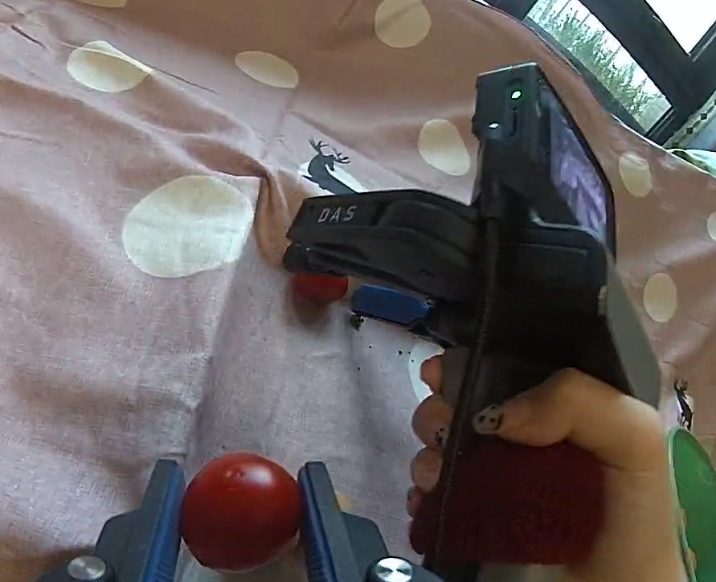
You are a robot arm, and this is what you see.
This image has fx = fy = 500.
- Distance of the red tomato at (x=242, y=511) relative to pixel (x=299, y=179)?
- approx. 218 millimetres
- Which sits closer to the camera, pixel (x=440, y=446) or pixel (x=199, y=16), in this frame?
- pixel (x=440, y=446)
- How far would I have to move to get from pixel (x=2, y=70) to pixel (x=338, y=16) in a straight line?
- approx. 364 millimetres
